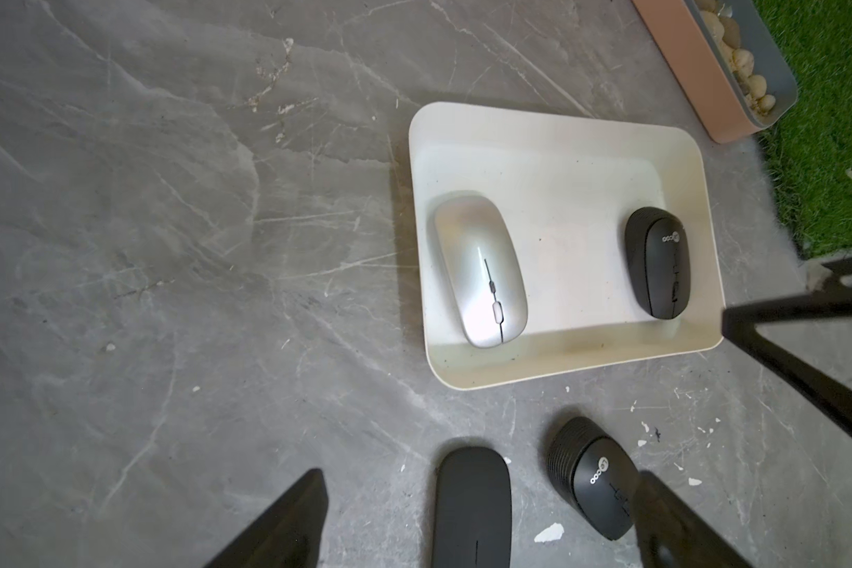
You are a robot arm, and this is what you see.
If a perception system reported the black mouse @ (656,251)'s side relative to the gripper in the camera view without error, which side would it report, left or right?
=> Right.
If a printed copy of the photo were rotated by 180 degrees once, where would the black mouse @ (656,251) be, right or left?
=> Left.
